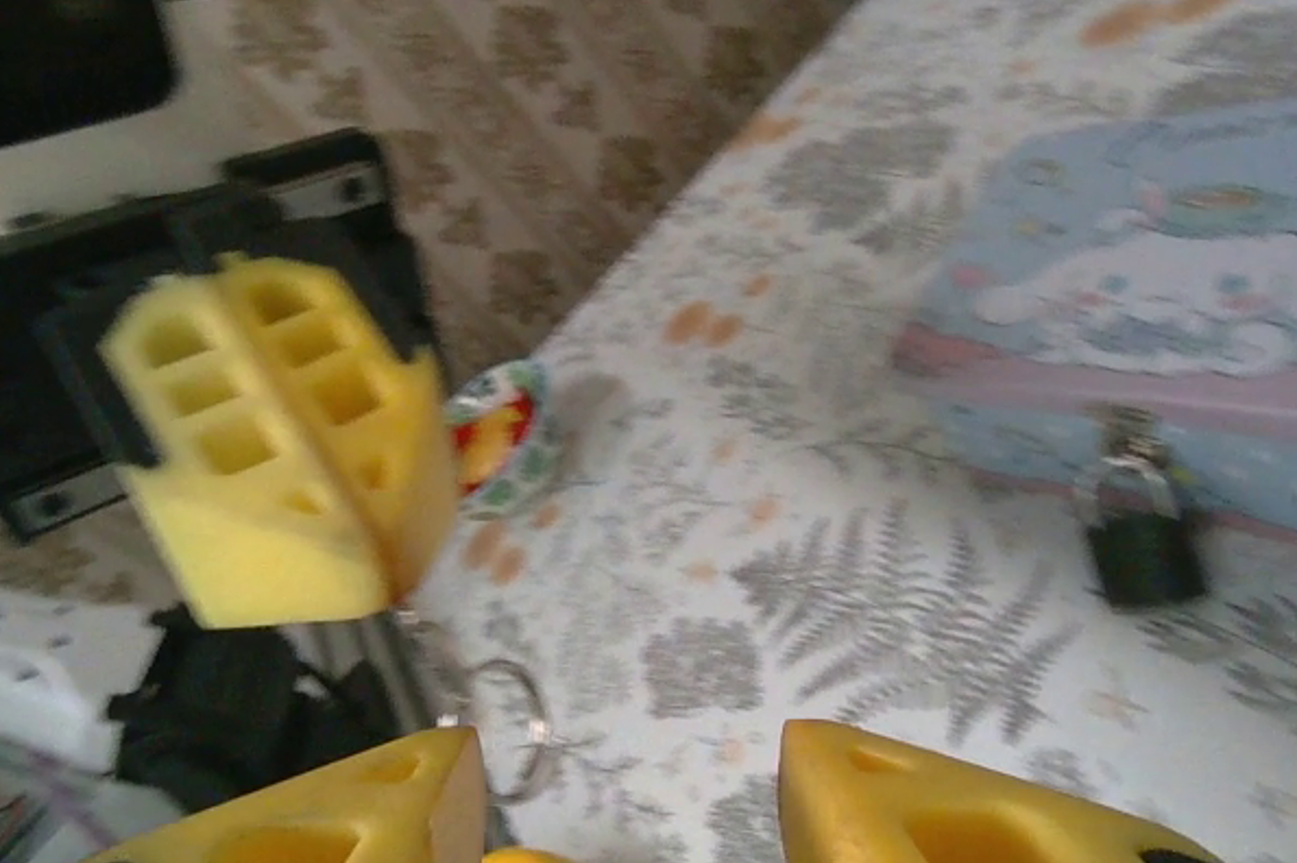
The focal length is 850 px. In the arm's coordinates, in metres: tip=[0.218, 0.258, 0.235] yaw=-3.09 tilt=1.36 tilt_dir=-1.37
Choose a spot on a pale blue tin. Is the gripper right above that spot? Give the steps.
Pale blue tin: pixel (1138, 288)
Going straight down, the gripper lands: below the picture
Gap right in the picture ≈ 0.107 m
Gap up in the picture ≈ 0.192 m
Picture right, in the arm's axes = (cos(yaw), sin(yaw)) = (cos(-3.09), sin(-3.09)) = (-0.999, -0.052)
Picture up, in the arm's axes = (-sin(yaw), cos(yaw)) = (0.052, -0.999)
Move = gap right × picture right + gap up × picture up = 0.107 × (-0.999, -0.052) + 0.192 × (0.052, -0.999) = (-0.097, -0.197) m
New position = tip + move = (0.218, 0.258) + (-0.097, -0.197) = (0.121, 0.061) m
Distance to move = √((-0.097)² + (-0.197)²) = 0.220 m
Lined up (within 0.02 m)? 0.220 ≥ 0.02, so no
